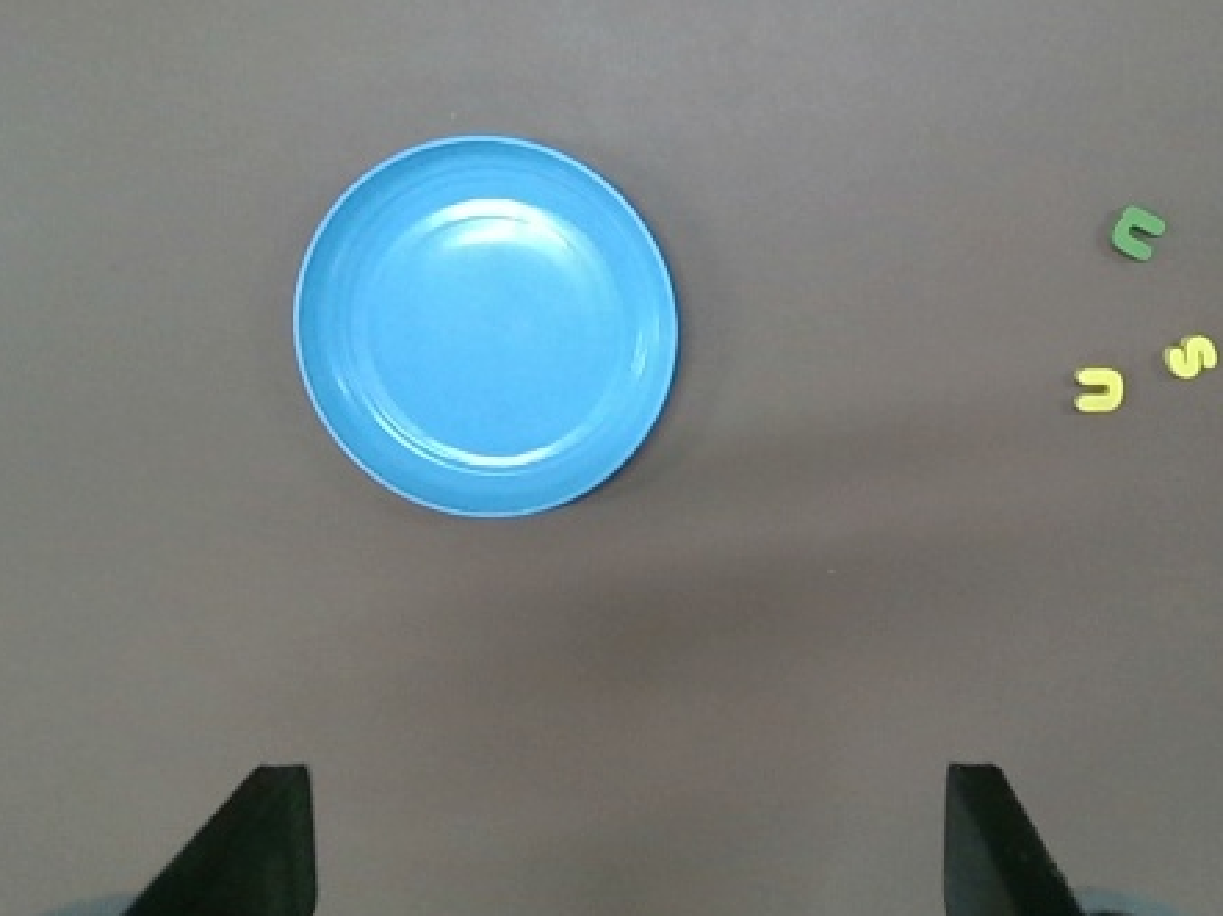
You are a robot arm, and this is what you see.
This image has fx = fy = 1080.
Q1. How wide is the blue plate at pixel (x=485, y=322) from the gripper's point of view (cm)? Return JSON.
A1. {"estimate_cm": 19.6}

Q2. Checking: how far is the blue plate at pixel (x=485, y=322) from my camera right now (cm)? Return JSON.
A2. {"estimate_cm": 56.9}

